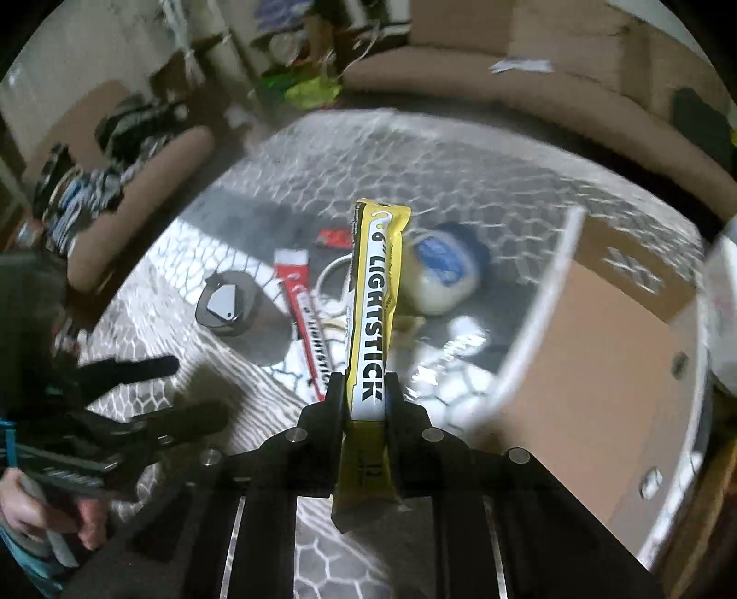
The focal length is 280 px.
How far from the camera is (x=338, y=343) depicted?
250mm

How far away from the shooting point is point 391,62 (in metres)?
0.793

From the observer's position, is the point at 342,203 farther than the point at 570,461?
Yes

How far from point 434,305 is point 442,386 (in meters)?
0.066

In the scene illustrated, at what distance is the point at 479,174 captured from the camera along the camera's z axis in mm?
335

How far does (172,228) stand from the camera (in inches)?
16.95

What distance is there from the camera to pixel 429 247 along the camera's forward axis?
0.232 metres

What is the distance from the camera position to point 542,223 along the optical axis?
10.80 inches

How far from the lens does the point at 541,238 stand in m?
0.265

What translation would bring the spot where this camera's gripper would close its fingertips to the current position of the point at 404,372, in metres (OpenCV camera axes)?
(0.033, 0.018, 0.096)

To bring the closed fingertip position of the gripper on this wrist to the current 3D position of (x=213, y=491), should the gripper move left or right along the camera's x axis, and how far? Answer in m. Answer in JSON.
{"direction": "left", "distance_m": 0.039}

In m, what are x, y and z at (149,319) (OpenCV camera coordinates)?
(-0.305, 0.020, 0.321)

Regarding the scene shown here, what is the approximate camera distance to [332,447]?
7.8cm

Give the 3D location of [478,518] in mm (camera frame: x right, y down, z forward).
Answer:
(26, 48, 46)

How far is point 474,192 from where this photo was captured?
31.8cm

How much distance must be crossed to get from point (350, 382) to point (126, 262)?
969 millimetres

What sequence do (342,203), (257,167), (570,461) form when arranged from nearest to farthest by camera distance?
(570,461)
(342,203)
(257,167)

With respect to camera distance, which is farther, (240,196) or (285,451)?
(240,196)

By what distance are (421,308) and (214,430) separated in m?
0.181

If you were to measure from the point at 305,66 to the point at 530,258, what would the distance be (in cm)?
145.9

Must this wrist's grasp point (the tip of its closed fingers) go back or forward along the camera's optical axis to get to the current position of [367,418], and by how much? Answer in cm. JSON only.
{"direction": "back", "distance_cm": 2.7}

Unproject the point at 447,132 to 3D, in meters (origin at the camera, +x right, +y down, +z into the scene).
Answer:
(0.146, -0.296, 0.405)

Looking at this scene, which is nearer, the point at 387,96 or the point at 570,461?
the point at 570,461

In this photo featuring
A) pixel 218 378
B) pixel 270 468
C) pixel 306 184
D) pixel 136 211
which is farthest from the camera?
pixel 136 211

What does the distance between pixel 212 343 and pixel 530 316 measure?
0.322 m

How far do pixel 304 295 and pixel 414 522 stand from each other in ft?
0.732

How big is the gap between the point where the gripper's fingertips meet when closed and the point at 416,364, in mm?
107
